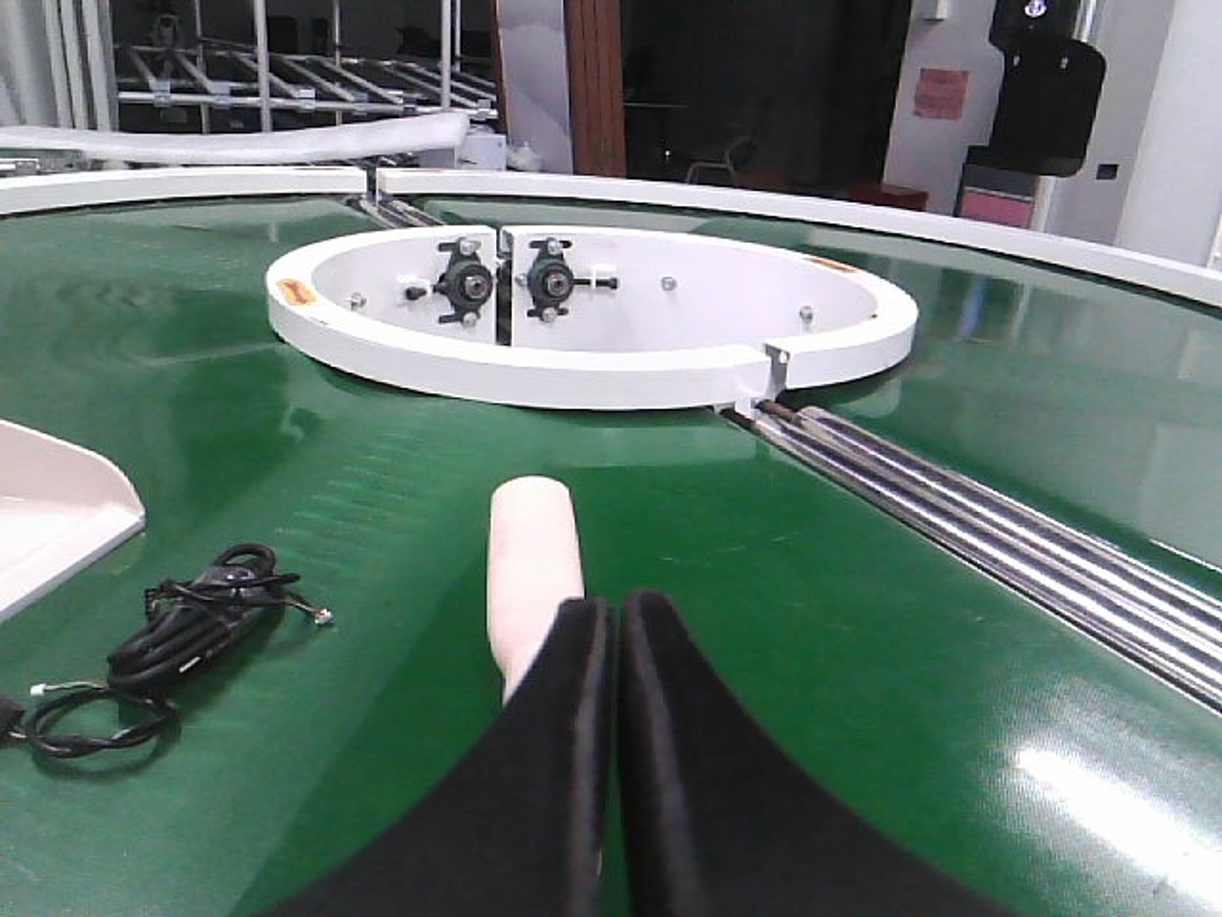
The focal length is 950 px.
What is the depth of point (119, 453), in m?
0.589
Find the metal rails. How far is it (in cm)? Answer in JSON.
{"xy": [993, 526], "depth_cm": 57.9}
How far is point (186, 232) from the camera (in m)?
1.213
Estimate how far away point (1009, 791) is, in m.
0.364
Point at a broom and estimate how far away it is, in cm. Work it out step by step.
Pixel: (533, 554)
Opposite edges: (487, 589), (583, 589)
Apparent size = 583 - 487 = 96 px
Actual size: about 3.8 cm
Depth = focal length * actual size / apparent size = 950 * 3.8 / 96 = 37.6 cm
